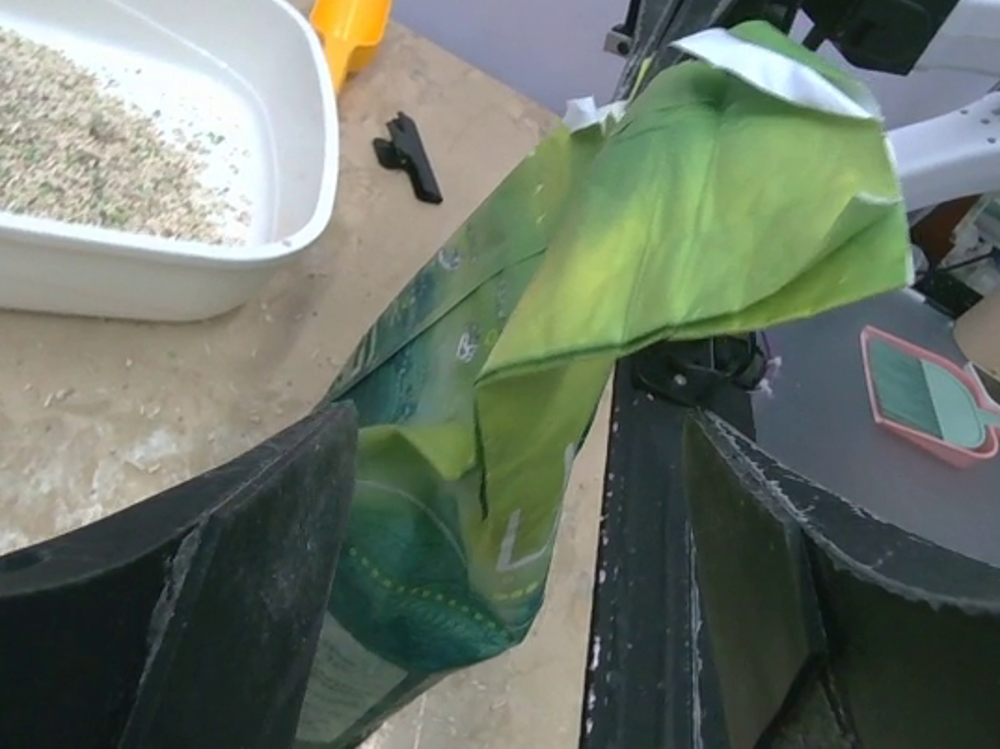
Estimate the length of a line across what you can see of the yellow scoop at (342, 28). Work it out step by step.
Physical size ≈ 5.8 cm
Edge pixels: (311, 15), (378, 43)
Apparent size = √((378 - 311)² + (43 - 15)²) = 73 px
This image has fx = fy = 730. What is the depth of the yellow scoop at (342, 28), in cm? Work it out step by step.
Depth = focal length · physical size / apparent size = 730 · 5.8 / 73 = 58.0 cm
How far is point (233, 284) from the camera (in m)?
0.355
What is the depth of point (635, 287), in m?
0.146
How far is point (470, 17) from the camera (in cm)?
75.7
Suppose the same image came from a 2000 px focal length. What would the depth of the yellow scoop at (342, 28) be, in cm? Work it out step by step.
Depth = focal length · physical size / apparent size = 2000 · 5.8 / 73 = 158.9 cm
